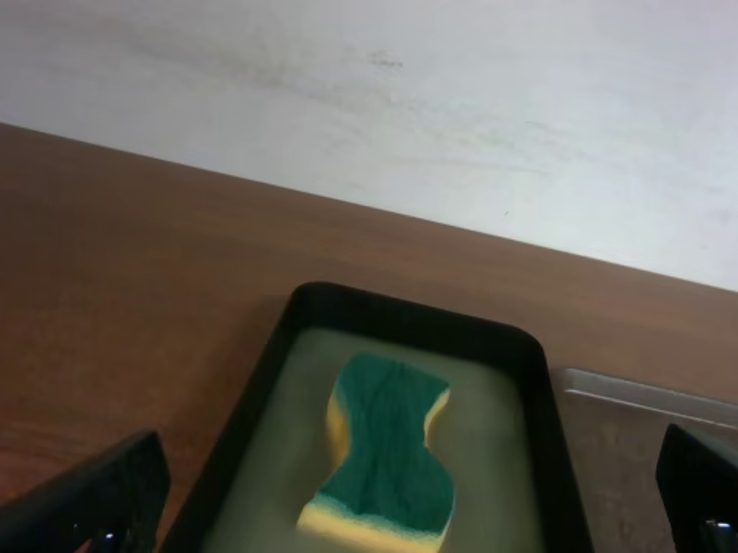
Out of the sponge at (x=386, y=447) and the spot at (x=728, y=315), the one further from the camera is the spot at (x=728, y=315).
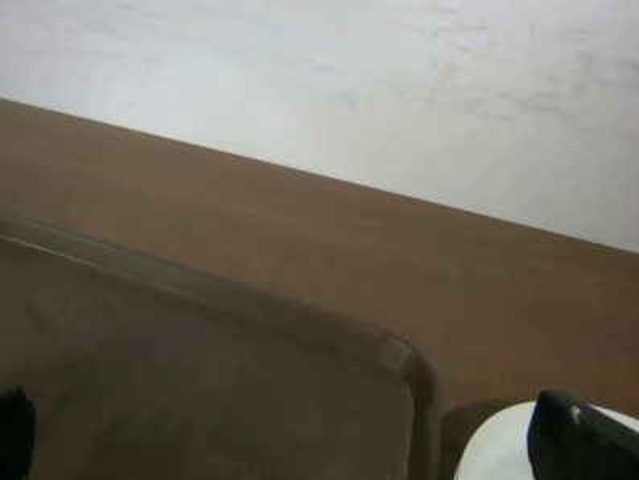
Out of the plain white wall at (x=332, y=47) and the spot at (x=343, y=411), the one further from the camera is the plain white wall at (x=332, y=47).
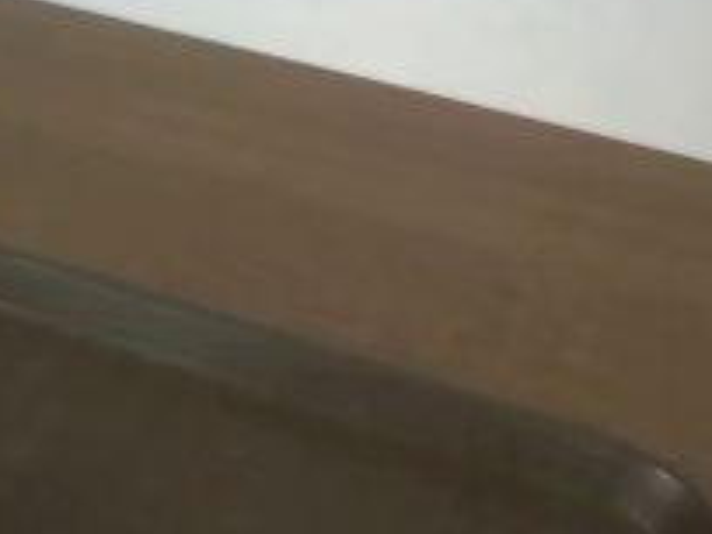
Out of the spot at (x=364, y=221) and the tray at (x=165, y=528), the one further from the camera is the spot at (x=364, y=221).
